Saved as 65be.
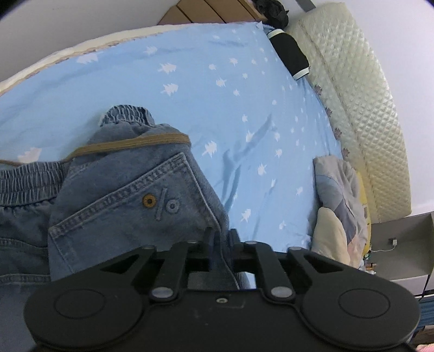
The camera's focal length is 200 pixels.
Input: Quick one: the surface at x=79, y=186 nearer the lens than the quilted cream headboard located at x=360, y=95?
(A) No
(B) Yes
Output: B
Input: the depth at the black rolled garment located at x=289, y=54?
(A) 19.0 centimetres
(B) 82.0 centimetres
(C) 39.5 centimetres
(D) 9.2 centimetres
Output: B
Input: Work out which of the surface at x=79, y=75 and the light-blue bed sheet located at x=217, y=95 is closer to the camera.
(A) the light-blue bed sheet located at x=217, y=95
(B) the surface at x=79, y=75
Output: B
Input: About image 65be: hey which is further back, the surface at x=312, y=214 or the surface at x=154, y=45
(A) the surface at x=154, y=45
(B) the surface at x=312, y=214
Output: B
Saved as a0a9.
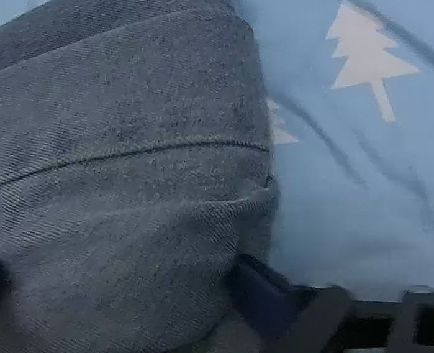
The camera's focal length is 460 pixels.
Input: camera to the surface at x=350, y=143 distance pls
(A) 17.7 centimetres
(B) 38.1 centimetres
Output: A
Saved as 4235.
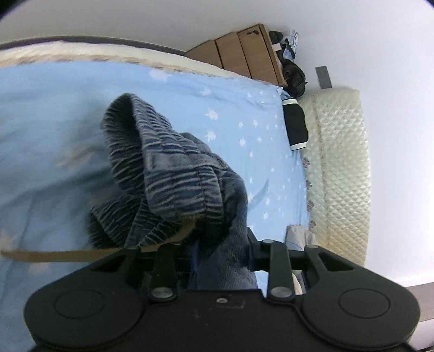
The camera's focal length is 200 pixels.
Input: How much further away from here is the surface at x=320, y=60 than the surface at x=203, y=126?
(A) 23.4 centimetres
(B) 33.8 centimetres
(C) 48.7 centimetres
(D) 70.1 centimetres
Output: D
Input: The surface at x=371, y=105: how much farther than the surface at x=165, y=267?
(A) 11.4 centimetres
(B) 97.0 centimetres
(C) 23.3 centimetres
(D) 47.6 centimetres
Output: B
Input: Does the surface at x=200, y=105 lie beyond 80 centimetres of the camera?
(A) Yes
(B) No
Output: B
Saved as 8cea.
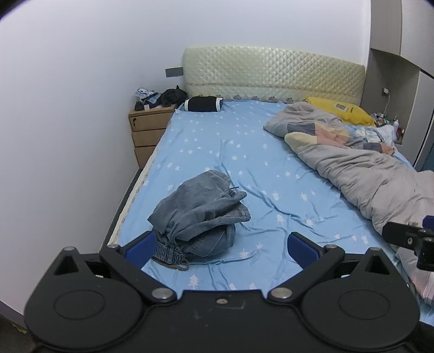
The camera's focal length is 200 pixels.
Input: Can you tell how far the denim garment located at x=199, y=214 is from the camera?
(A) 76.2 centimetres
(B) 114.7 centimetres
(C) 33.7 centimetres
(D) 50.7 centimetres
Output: D
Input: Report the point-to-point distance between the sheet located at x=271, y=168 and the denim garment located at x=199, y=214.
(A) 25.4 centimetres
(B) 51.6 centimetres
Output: B
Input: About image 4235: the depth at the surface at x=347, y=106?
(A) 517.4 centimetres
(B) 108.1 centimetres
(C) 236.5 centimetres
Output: B
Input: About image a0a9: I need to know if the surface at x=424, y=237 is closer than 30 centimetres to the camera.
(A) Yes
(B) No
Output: A
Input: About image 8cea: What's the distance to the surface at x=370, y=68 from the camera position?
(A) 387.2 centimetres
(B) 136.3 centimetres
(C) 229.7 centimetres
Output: B
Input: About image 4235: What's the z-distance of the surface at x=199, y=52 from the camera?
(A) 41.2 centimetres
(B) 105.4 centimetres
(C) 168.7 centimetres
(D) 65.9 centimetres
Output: B
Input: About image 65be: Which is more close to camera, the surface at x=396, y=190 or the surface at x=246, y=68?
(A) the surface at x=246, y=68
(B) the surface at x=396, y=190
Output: A
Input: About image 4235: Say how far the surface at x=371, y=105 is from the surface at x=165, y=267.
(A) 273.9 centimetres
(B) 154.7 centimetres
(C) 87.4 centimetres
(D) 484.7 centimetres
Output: B
